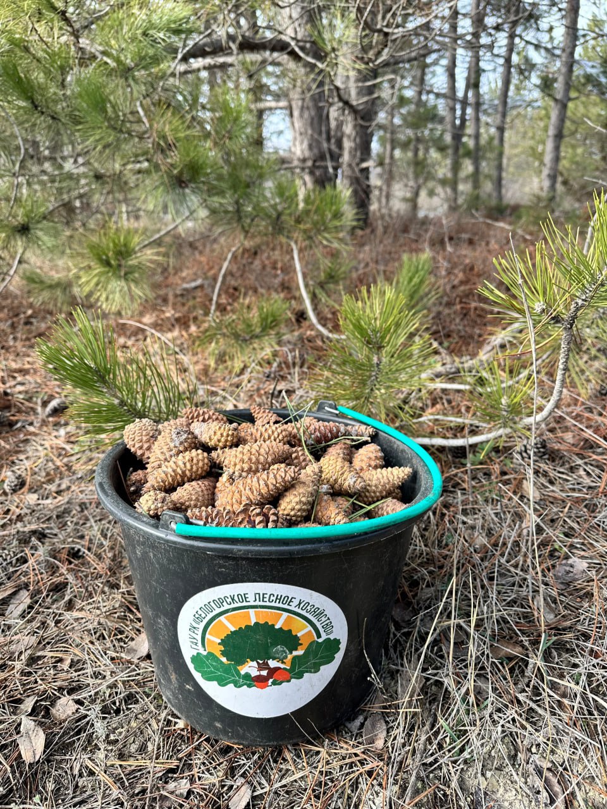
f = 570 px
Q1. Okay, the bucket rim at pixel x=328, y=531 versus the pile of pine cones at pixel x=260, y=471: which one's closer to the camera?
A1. bucket rim

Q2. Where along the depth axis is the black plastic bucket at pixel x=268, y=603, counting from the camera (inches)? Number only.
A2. 18.5

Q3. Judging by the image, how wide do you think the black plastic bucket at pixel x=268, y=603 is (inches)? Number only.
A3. 11.4

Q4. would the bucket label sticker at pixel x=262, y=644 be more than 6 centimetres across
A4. yes

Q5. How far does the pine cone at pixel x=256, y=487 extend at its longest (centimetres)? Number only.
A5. 7.8

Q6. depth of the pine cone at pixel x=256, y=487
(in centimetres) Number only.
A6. 50.8

